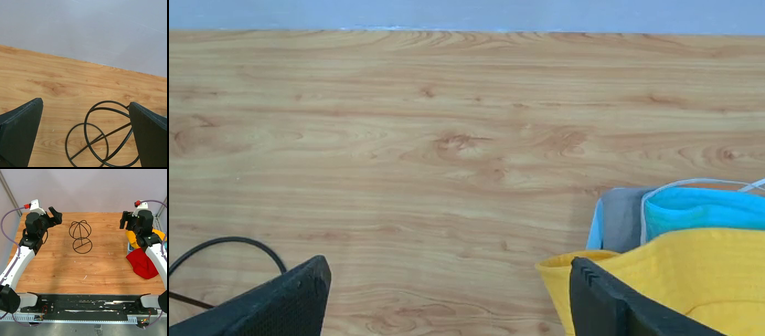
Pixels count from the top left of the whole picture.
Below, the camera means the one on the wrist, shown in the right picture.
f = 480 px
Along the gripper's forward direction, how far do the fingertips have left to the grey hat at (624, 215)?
About 5.2 in along the axis.
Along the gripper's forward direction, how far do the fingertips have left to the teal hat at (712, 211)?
About 4.8 in along the axis.
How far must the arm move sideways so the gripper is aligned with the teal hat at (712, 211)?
6.6 in right or so.
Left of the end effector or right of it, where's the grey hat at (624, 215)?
For the grey hat at (624, 215), it's right.
